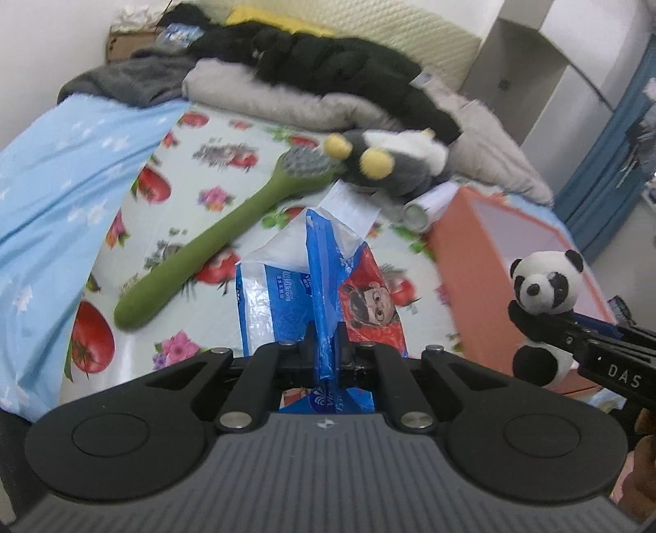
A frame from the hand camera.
Input: Which object lies further away from the lens, the spot at [439, 176] or the spot at [376, 44]? Reply in plain English.
Output: The spot at [376, 44], by depth.
Input: Which lies at a shorter distance from the camera: the spot at [374, 16] or the orange box? Reply in plain English.
Output: the orange box
Input: Give the pixel coordinates of a white roll.
Output: [427, 205]
Input: What distance separates the spot at [177, 135] from the camera? Answer in cm. Reply in plain English.
Output: Looks like 50.8 cm.
Input: I want to know how far the fruit-print sheet @ [181, 213] is from the camera. Answer in cm. Reply in plain English.
Output: It's 40.5 cm away.
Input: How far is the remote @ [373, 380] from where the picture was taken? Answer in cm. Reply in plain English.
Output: The camera can't see the remote from here.
